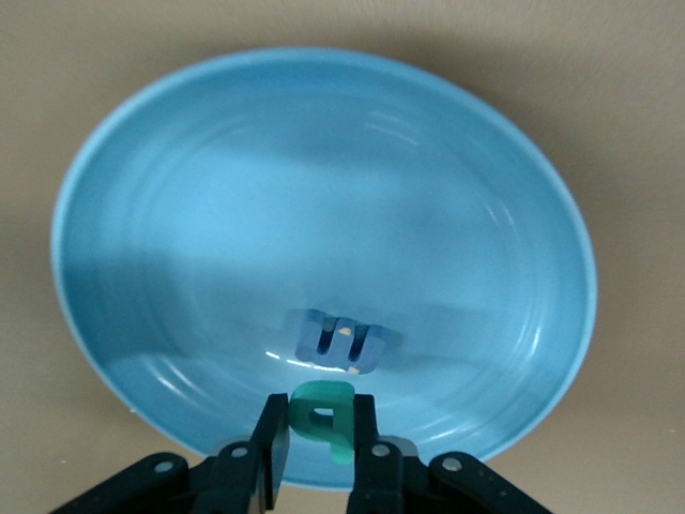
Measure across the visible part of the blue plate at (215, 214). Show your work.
True span ≈ 18.2 cm
Opposite edges: (51, 246), (595, 262)
Apparent span = √((595 - 51)² + (262 - 246)²) = 544 px
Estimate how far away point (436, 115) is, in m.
0.12
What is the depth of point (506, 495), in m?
0.10
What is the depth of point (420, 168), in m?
0.14
